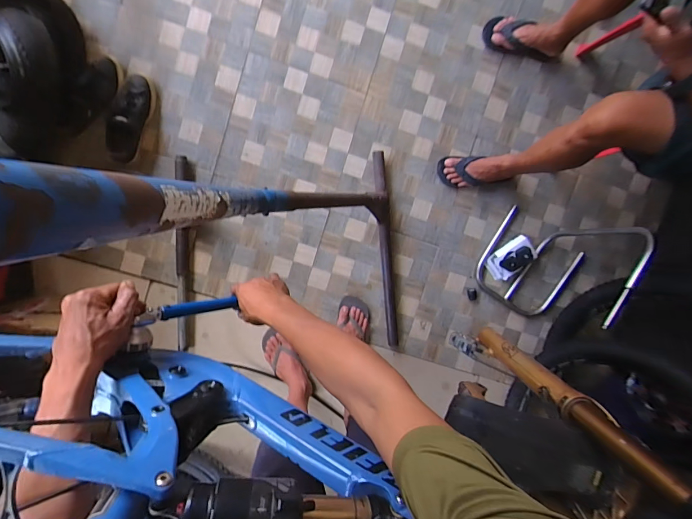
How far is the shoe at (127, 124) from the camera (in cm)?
110.6
